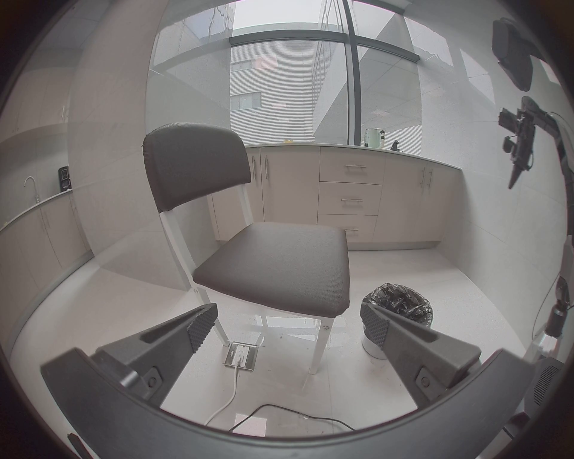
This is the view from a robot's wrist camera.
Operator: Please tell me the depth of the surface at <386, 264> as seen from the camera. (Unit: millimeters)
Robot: approx. 1026mm
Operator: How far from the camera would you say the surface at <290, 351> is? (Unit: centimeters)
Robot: approx. 53.1cm
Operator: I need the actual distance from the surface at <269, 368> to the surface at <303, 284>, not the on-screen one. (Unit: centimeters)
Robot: approx. 45.9cm
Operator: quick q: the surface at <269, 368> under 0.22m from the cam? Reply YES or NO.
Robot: NO
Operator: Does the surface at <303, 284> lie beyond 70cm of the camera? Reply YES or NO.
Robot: NO
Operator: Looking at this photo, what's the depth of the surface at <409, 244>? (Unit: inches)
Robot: approx. 45.2in
